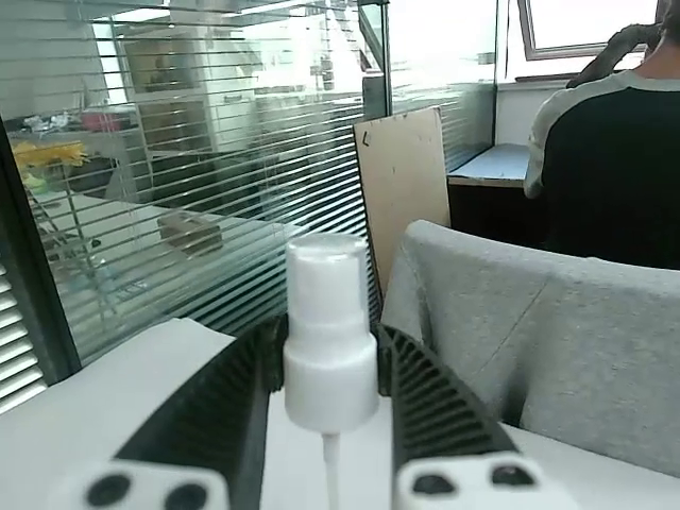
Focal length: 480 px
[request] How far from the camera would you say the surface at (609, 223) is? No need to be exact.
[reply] approx. 809mm
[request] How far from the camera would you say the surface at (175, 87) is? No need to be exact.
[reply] approx. 769mm
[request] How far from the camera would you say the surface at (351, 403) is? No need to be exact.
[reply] approx. 122mm
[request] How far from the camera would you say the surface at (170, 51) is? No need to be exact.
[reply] approx. 752mm
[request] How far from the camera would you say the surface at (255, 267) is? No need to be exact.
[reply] approx. 953mm
